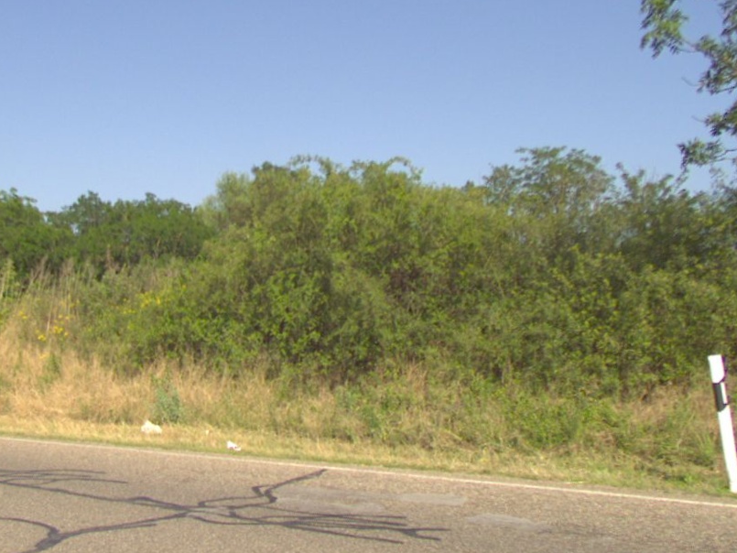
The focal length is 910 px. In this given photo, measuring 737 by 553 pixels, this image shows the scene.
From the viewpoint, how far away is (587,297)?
507 inches

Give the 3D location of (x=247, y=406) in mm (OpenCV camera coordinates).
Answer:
(-1779, 1861, 13334)

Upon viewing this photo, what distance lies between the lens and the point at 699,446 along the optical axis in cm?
1042

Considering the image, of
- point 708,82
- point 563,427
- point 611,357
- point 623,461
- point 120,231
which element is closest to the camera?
point 623,461

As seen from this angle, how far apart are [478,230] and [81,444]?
6092 millimetres

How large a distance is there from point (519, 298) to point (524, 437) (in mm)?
2749

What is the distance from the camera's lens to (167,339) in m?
15.3

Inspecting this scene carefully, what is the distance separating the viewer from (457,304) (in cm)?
1346

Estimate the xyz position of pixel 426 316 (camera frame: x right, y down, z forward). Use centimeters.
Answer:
(81, 58, 1397)

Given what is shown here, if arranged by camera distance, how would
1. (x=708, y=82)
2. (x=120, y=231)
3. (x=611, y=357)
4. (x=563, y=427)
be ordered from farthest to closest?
(x=120, y=231) → (x=708, y=82) → (x=611, y=357) → (x=563, y=427)

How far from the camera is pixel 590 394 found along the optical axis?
1189cm

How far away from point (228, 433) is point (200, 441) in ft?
2.45

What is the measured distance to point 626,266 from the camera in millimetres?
11617

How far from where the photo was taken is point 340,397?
1334 cm

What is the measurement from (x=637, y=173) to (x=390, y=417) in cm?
3318

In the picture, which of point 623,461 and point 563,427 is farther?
point 563,427

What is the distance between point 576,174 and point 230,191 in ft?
127

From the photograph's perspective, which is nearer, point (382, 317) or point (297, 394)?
point (382, 317)

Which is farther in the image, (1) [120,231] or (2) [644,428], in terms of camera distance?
(1) [120,231]

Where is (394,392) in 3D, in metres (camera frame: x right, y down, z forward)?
(0.31, 1.50, 12.41)

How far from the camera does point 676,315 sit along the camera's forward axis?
1230 cm

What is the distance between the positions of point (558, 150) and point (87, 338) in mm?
34051

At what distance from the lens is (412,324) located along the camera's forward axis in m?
13.8
